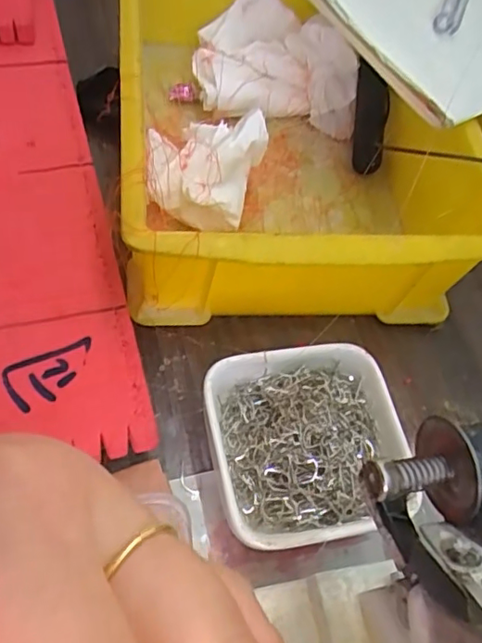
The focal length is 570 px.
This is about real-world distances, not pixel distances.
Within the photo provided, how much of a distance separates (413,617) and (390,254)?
147 millimetres

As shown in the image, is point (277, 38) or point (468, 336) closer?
point (468, 336)

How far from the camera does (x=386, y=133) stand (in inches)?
13.82

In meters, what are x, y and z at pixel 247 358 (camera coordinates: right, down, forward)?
(0.003, 0.017, 0.258)

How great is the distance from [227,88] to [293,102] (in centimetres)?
4.4

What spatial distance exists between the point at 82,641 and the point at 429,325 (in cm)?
27.0

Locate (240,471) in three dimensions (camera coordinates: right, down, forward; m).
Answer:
(-0.001, 0.065, 0.247)

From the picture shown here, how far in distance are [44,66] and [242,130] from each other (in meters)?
0.136

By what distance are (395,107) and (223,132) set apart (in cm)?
12.0

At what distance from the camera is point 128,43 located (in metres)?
0.286

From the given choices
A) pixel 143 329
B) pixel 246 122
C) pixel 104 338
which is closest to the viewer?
pixel 104 338

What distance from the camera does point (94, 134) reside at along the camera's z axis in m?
0.354

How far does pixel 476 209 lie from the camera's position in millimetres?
276

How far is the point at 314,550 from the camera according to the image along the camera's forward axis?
0.242 m

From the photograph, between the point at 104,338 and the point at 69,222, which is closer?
the point at 104,338

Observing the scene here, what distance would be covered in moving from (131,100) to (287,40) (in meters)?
0.156

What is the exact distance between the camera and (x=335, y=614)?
0.681 ft

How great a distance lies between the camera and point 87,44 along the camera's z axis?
40.5 cm

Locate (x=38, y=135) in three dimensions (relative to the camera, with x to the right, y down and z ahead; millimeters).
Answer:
(-112, -103, 309)

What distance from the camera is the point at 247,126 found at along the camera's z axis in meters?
0.315

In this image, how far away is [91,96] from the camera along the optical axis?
0.349 m

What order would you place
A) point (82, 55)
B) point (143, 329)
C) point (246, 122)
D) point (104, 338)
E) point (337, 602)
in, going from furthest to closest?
point (82, 55), point (246, 122), point (143, 329), point (104, 338), point (337, 602)

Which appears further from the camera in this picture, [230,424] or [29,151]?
[29,151]
